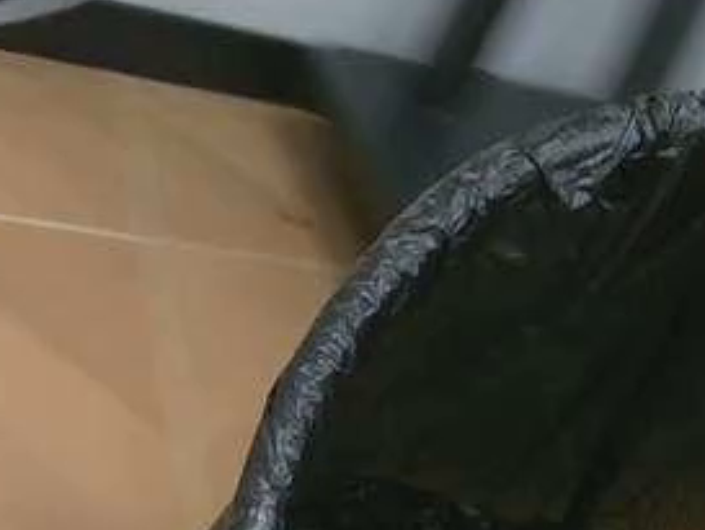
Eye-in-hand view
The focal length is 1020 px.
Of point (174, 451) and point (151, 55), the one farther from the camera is point (151, 55).
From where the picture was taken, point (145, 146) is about 32 inches away.
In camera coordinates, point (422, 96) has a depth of 33 inches.
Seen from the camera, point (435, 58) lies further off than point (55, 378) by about 10 inches.
